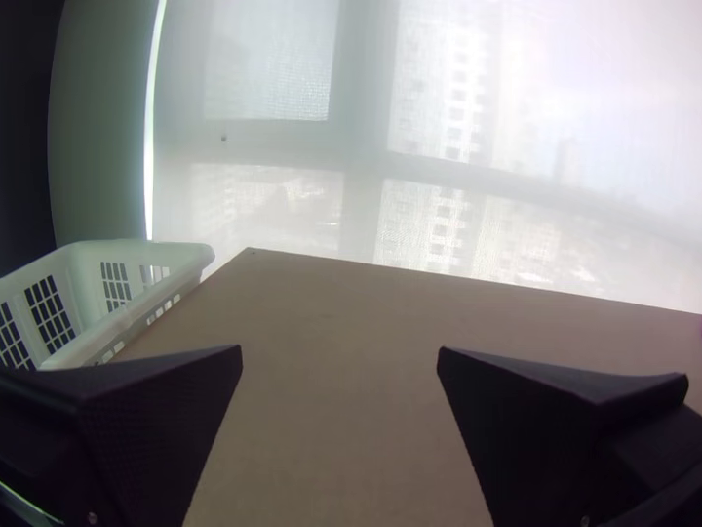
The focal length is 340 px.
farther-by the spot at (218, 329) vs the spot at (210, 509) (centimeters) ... 18.8
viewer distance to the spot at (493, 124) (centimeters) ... 61.2
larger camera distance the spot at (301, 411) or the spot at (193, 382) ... spot at (301, 411)
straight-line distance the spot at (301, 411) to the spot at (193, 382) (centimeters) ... 19.5
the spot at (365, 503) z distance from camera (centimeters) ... 17.4
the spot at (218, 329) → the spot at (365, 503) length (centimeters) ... 23.9
